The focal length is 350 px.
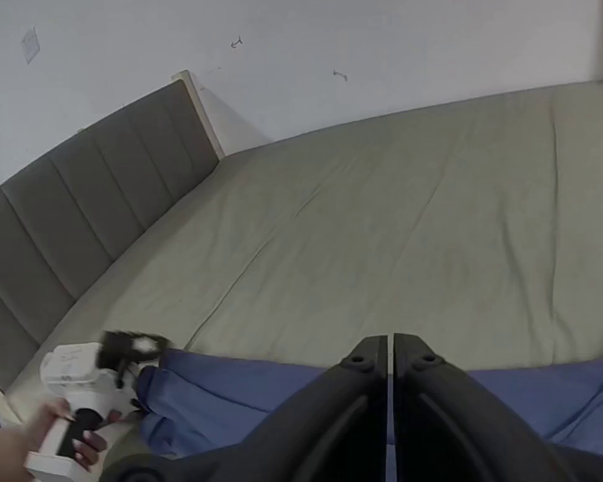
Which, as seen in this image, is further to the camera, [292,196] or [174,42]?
[174,42]

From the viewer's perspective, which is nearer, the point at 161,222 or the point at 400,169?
the point at 400,169

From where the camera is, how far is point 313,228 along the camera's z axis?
0.657 metres

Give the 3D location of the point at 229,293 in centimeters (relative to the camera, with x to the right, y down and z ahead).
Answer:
(-12.4, 8.9, 59.7)

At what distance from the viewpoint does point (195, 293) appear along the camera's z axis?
0.643 metres

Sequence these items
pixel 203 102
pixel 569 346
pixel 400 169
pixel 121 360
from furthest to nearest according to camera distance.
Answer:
pixel 203 102
pixel 400 169
pixel 121 360
pixel 569 346

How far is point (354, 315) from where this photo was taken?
443 millimetres

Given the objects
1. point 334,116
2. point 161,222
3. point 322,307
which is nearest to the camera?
point 322,307

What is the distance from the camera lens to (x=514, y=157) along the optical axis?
57.5cm

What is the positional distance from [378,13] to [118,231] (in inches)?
39.83

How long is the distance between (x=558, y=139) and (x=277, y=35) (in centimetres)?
93.1

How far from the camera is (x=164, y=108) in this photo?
1.159 meters

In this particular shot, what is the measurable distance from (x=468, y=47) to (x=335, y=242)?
0.758 m

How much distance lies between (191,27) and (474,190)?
117.9cm

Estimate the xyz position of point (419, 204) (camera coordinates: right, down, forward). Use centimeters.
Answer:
(20.0, -6.1, 57.9)

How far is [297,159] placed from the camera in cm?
102.1

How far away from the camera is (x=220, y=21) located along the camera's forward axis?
43.14 inches

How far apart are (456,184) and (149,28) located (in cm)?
133.9

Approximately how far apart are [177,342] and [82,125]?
1.720 meters

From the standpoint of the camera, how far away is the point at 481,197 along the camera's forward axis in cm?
52.1

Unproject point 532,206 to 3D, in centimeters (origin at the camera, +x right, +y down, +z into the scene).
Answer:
(34.3, -4.6, 45.0)

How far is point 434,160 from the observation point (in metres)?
0.690
